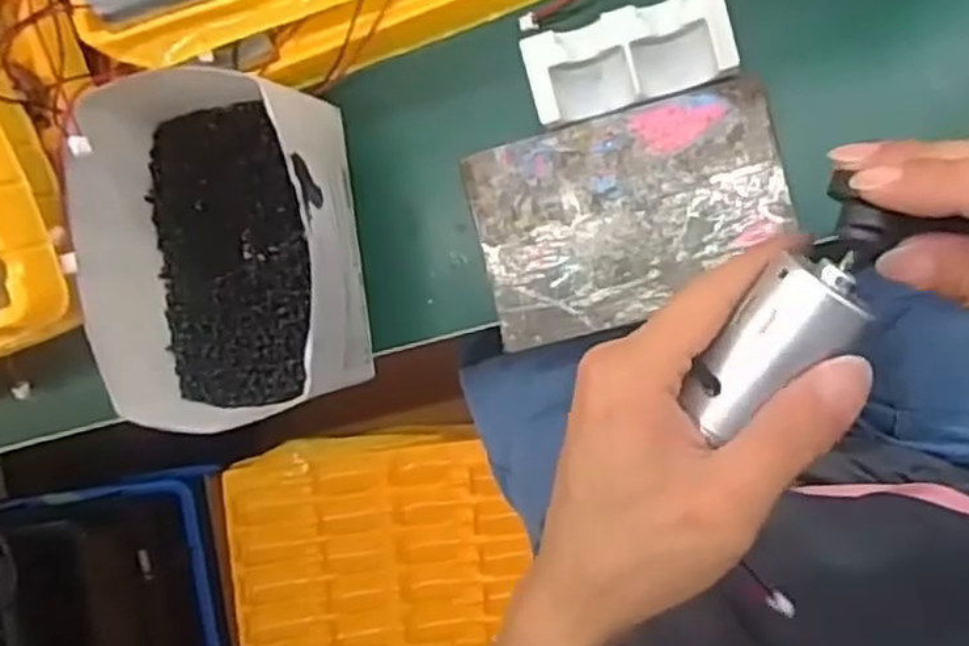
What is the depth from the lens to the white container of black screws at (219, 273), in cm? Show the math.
Edges: (205, 65), (205, 435)
Actual size across the line of sight: about 17.5 cm
Size in the image = 435 - 65 = 370 px
Focal length: about 870 px
Distance = focal length * actual size / size in the image = 870 * 17.5 / 370 = 41.1 cm
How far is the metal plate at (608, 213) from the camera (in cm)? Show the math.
Edges: (483, 260), (784, 171)
Actual size across the line of sight: about 15.0 cm
Size in the image = sqrt((784 - 483)^2 + (260 - 171)^2) = 314 px
Distance = focal length * actual size / size in the image = 870 * 15.0 / 314 = 41.6 cm
